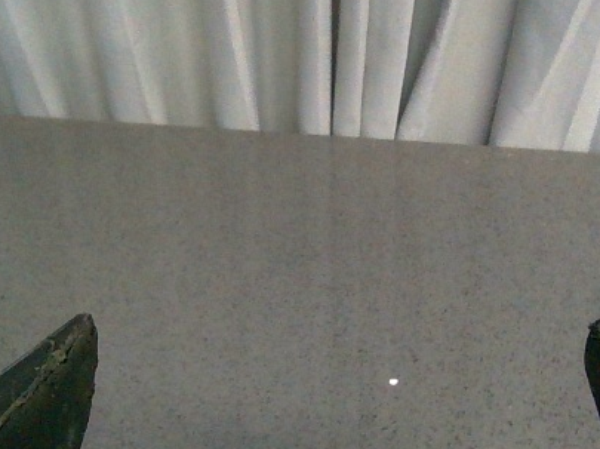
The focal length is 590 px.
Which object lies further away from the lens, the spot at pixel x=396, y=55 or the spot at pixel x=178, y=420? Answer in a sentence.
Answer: Of the two, the spot at pixel x=396, y=55 and the spot at pixel x=178, y=420, the farther is the spot at pixel x=396, y=55.
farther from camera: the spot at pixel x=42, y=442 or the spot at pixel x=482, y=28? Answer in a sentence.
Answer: Ranking the spot at pixel x=42, y=442 and the spot at pixel x=482, y=28 by depth, the farther comes out as the spot at pixel x=482, y=28.
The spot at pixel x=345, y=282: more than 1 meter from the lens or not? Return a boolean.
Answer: false
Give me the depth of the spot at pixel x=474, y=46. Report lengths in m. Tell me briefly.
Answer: The spot at pixel x=474, y=46 sits 0.598 meters from the camera.
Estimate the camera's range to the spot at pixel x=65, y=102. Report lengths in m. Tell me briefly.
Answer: The spot at pixel x=65, y=102 sits 0.762 meters from the camera.
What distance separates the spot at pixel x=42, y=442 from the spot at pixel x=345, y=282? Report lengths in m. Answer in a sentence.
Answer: Going straight from the spot at pixel x=42, y=442 to the spot at pixel x=345, y=282 covers 0.400 meters.
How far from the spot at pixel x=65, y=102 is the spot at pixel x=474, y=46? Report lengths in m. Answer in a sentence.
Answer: A string stretched from the spot at pixel x=474, y=46 to the spot at pixel x=65, y=102 would measure 0.513 meters.
